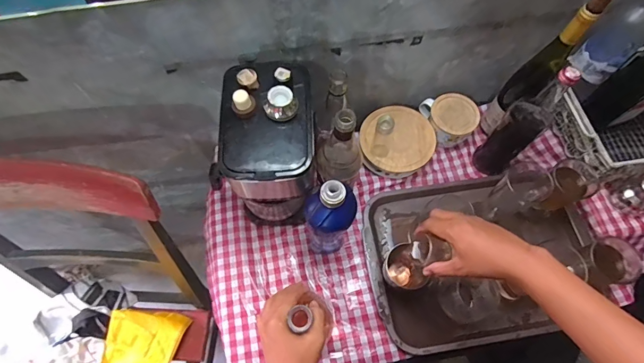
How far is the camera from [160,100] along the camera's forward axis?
0.650 metres

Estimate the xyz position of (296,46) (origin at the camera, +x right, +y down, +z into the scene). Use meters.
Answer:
(-0.041, -0.221, 0.597)

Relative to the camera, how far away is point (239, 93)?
0.505 m

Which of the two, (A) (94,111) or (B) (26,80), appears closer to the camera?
(B) (26,80)

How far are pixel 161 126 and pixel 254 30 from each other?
300 millimetres

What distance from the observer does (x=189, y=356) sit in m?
0.876

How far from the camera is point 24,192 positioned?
0.594 m

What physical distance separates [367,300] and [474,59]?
509 millimetres

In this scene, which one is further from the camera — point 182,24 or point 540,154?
point 540,154

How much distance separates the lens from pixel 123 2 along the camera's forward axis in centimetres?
47.1

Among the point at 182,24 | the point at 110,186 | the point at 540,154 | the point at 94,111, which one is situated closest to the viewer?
the point at 182,24

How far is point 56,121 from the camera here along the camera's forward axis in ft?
2.100

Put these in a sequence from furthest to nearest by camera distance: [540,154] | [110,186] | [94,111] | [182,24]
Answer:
[540,154] > [94,111] > [110,186] > [182,24]

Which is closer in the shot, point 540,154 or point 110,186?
point 110,186

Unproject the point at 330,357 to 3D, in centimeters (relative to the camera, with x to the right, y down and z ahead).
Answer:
(1.4, 30.9, 63.8)

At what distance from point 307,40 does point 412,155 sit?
30.7cm

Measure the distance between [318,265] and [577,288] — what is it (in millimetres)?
416

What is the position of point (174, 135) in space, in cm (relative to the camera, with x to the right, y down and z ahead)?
(-30.7, -9.5, 75.7)

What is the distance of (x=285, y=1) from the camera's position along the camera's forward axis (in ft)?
1.708

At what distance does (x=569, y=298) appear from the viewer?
39.6cm

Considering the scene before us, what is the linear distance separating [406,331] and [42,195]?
67.1 centimetres

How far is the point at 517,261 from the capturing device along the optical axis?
434 millimetres

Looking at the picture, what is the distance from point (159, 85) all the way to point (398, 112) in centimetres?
46.9
